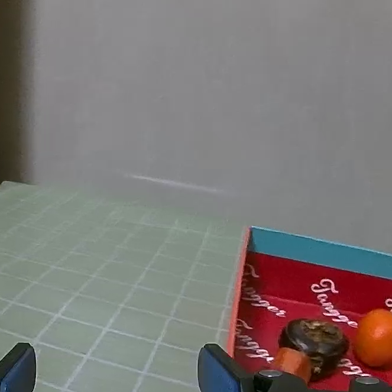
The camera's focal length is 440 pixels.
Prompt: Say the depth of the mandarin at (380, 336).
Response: ~26.8 centimeters

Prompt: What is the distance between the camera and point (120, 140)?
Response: ~58.4 centimeters

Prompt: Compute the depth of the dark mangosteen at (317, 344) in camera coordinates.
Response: ~25.4 centimeters

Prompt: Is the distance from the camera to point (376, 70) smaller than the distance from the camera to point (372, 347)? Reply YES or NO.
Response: NO

